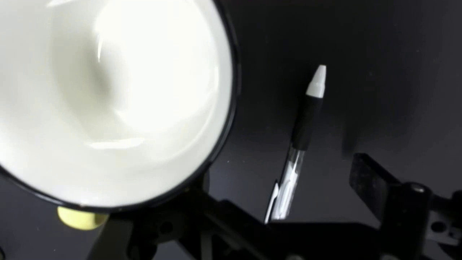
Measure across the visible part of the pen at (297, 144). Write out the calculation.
Physical size: about 1.2 cm
Opposite edges: (290, 142), (307, 148)
Size in pixels = sqrt((307 - 290)^2 + (148 - 142)^2) = 18 px
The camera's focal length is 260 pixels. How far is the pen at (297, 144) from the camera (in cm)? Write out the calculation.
Distance = focal length * physical size / size in pixels = 260 * 1.2 / 18 = 17.3 cm
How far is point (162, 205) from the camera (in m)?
0.111
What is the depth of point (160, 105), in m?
0.165
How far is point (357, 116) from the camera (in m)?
0.176
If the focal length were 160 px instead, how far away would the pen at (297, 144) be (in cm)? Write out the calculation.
Distance = focal length * physical size / size in pixels = 160 * 1.2 / 18 = 10.7 cm
